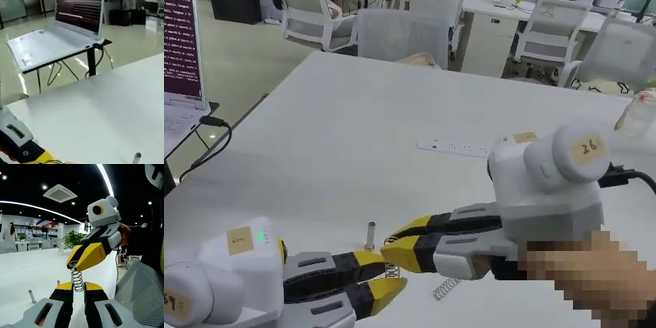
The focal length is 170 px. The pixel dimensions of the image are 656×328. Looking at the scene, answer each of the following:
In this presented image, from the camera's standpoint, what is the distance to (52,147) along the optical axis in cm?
35.0

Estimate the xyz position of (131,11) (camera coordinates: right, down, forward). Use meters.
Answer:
(1.633, -2.210, 4.859)

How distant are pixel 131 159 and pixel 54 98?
0.997 ft

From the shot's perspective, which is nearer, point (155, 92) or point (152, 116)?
point (152, 116)

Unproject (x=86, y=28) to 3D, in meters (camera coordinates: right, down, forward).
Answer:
(0.020, -0.174, 0.528)

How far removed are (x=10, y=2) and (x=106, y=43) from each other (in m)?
6.16

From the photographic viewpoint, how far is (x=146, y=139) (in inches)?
13.79

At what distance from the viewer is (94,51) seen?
74.0 cm

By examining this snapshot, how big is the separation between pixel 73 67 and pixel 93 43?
7.183ft

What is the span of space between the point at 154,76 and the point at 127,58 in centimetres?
228.3

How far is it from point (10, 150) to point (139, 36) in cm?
431.8

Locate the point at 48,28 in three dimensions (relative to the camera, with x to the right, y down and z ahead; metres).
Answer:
(-0.142, -0.243, 0.715)

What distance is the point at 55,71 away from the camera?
2.58 metres

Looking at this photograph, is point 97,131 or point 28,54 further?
point 28,54

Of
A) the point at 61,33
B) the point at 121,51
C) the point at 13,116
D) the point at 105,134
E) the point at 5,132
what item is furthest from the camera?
the point at 121,51

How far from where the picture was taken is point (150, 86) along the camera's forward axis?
0.54 metres

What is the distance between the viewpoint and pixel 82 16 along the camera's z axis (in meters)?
0.54

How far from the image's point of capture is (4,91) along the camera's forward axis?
2169mm

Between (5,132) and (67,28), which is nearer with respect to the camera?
(5,132)

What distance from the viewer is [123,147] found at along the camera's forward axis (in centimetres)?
33.8

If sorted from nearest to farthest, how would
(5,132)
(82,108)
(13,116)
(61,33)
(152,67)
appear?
(5,132) → (13,116) → (82,108) → (61,33) → (152,67)

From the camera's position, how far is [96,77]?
24.05 inches

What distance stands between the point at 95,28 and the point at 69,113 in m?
0.26
